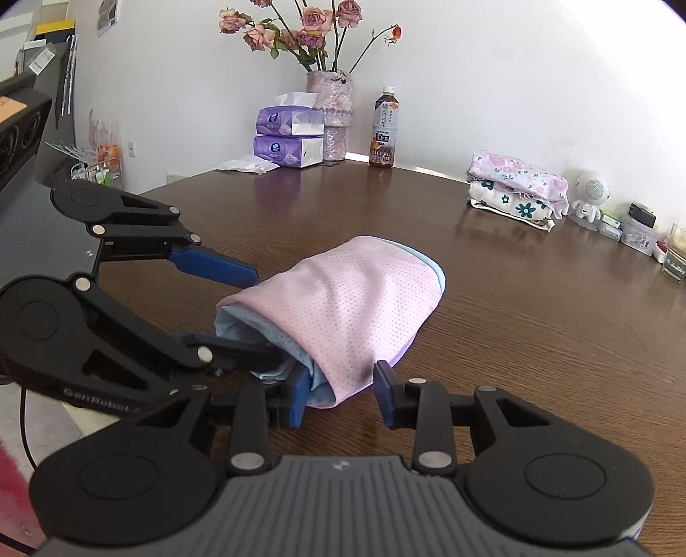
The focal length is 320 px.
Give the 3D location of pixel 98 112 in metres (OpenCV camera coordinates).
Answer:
(-1.639, -1.186, 1.416)

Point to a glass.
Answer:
(675,256)

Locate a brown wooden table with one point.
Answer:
[535, 325]

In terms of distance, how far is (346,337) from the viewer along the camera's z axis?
153 mm

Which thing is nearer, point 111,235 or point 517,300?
point 111,235

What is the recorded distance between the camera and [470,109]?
642 mm

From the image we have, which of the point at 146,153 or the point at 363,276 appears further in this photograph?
the point at 146,153

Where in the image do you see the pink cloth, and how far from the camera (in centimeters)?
(355, 300), 17.0 centimeters

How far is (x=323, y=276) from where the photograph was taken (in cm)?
17.9

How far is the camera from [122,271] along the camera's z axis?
10.90 inches

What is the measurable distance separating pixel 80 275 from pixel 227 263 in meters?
0.096

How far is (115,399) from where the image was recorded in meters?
0.081

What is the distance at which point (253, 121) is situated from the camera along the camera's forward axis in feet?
3.122

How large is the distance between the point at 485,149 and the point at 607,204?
0.347 metres

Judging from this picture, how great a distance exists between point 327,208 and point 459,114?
1.577 feet

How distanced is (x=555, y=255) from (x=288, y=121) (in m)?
0.569

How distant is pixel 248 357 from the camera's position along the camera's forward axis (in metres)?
0.149

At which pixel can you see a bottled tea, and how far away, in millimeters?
(383, 128), 710 millimeters

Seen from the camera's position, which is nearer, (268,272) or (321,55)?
(268,272)

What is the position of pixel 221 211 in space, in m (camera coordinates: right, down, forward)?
(-0.175, -0.111, 0.427)

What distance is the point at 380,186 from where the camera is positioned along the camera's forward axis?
588 millimetres
